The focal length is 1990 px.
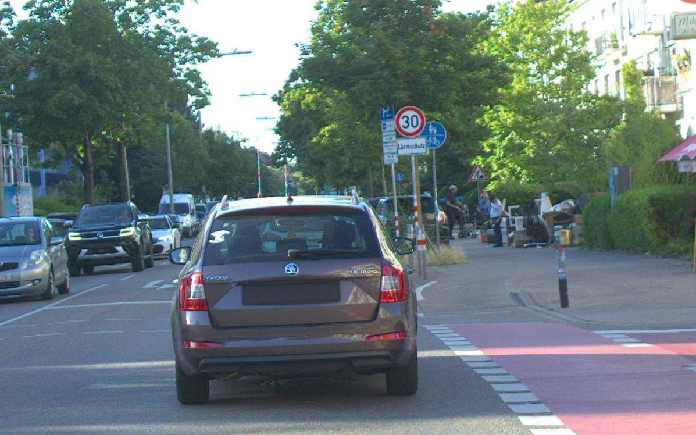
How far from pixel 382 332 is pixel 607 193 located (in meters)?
33.1

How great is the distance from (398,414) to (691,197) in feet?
80.8

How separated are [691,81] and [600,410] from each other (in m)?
60.6

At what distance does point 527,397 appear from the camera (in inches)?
551

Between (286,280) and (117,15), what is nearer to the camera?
(286,280)

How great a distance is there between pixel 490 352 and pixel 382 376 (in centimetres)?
509

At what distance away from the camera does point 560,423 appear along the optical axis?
494 inches

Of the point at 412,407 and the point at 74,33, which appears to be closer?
the point at 412,407

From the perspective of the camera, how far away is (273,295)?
12.9m

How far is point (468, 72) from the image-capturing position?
44.2 meters

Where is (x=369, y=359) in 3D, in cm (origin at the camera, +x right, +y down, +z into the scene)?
(14, 92, 1294)

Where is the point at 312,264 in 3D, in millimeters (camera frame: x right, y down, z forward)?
(-230, 302, 12898)

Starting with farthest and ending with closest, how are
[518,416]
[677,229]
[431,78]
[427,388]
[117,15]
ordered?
[117,15]
[431,78]
[677,229]
[427,388]
[518,416]

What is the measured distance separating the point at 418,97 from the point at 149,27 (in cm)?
3407

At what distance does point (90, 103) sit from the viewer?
70099mm

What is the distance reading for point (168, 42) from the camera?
70220 mm

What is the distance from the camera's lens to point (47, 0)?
223 feet

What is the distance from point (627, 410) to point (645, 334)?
7.18 metres

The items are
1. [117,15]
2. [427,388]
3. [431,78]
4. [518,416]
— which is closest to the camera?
[518,416]

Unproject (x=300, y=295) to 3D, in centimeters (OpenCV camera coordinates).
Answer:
(-31, 50, 1292)

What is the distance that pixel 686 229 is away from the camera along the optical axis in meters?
37.2

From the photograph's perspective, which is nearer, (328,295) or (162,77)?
(328,295)

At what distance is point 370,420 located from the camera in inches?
506
